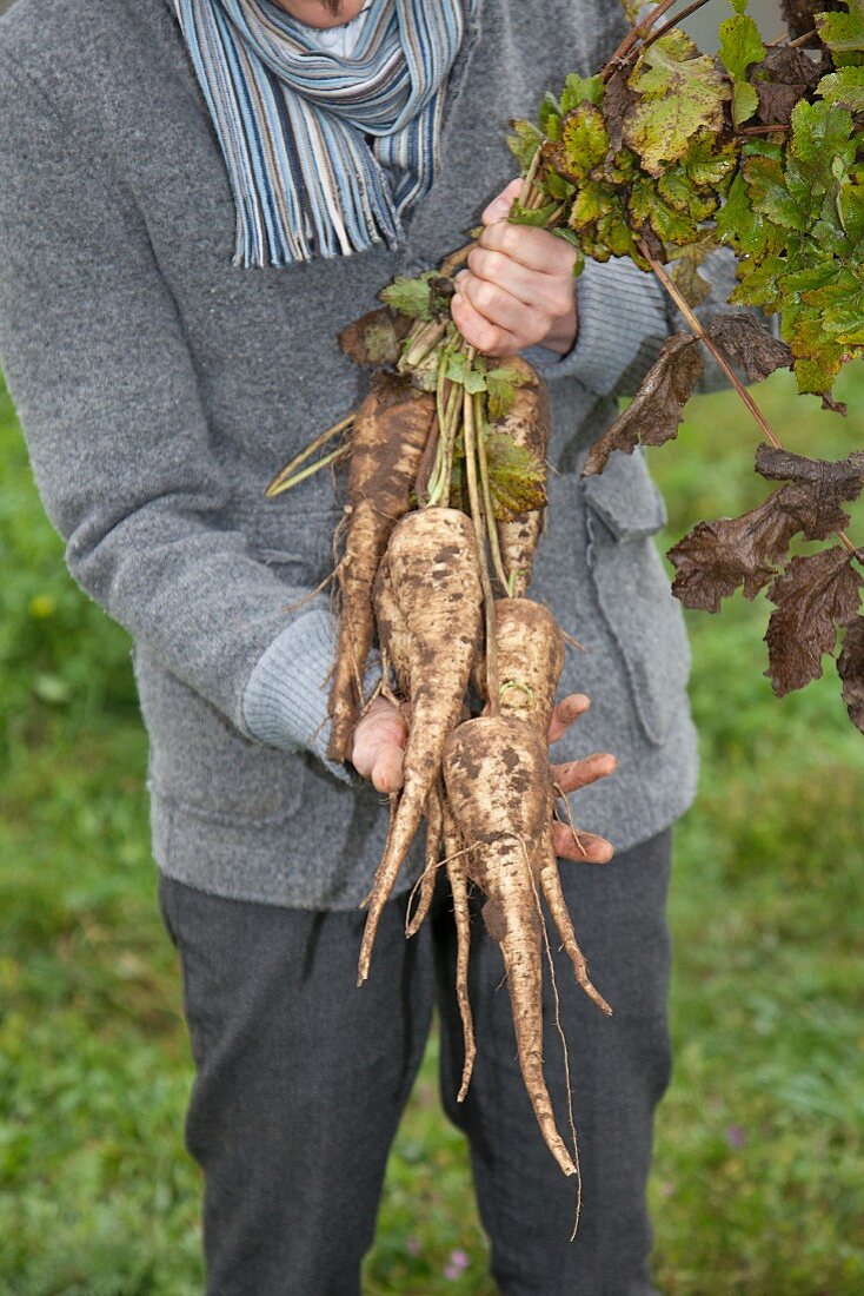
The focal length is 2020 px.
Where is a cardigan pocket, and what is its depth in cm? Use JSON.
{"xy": [636, 590], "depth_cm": 158.9}
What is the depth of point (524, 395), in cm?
146.9
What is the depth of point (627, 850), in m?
1.574
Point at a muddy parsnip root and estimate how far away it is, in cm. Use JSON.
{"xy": [425, 663], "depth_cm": 144.5}
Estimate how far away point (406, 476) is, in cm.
150.5
